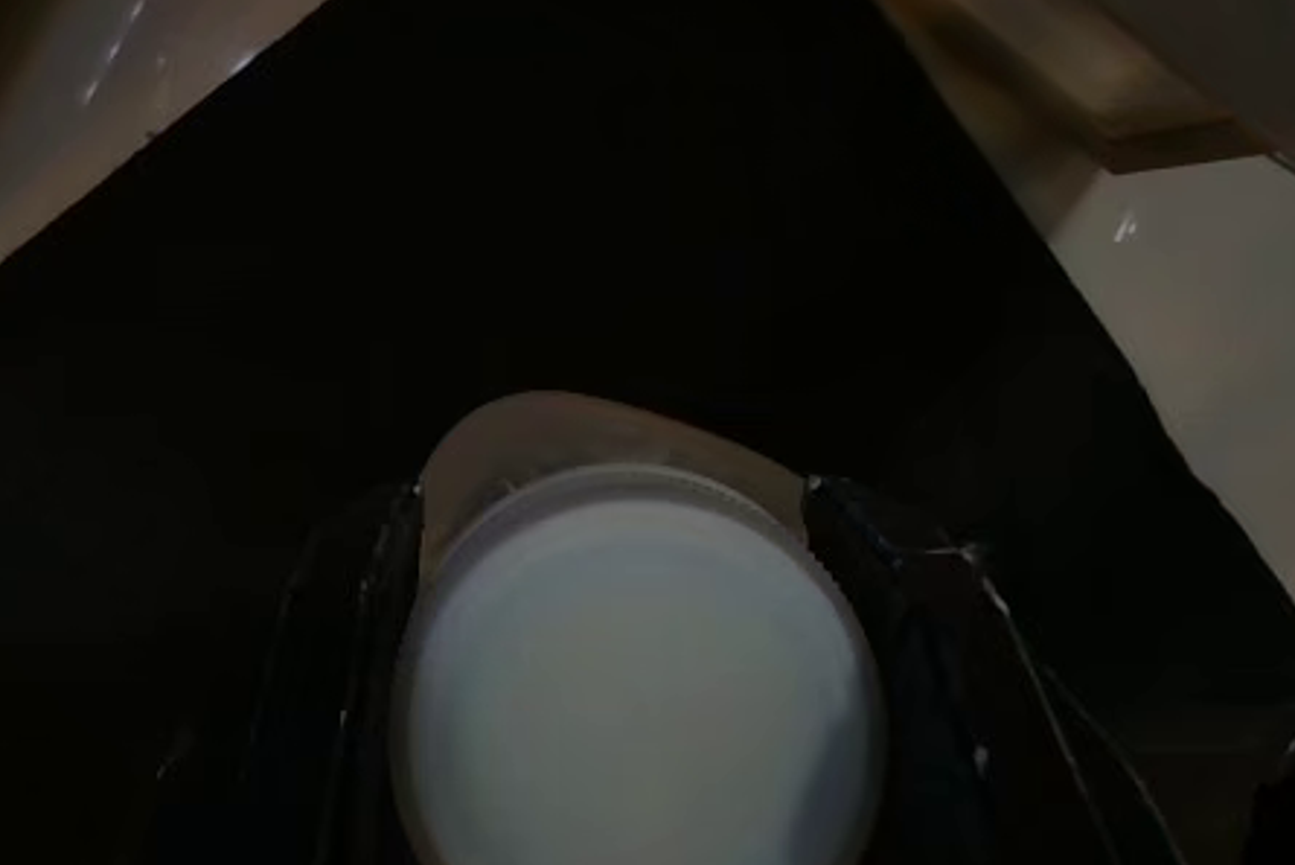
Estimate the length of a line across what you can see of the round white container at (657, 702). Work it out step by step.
Real span: about 3.5 cm
Endpoints: (398, 667), (882, 733)
Span in the image = sqrt((882 - 398)^2 + (733 - 667)^2) = 488 px
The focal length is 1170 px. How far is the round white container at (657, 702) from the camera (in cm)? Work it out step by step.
Depth = focal length * real span / span in the image = 1170 * 3.5 / 488 = 8.4 cm
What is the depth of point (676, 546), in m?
0.085
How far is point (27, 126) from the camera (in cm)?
54.7
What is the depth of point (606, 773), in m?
0.083
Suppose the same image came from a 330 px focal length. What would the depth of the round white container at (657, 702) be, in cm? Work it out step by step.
Depth = focal length * real span / span in the image = 330 * 3.5 / 488 = 2.4 cm
